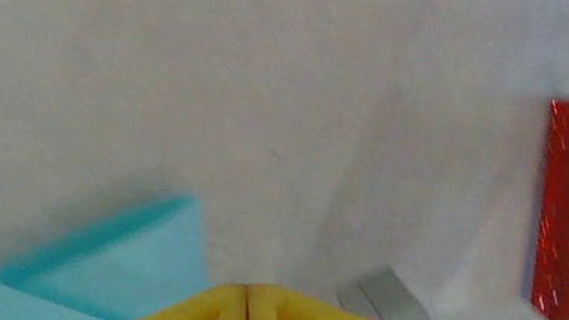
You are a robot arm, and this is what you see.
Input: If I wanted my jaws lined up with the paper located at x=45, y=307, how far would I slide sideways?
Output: Left 5.1 centimeters.
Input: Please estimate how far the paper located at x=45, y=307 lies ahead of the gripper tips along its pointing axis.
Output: 4.1 centimeters.
